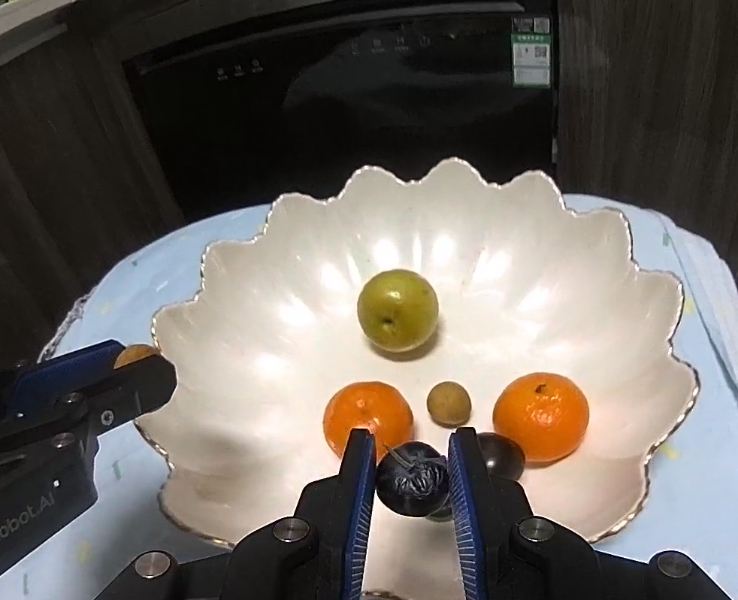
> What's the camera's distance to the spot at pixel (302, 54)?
50.7 centimeters
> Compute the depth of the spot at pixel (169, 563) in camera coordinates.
6.6 centimeters
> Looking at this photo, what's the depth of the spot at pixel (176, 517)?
16.2 centimeters
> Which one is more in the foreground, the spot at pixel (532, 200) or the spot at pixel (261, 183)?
The spot at pixel (532, 200)
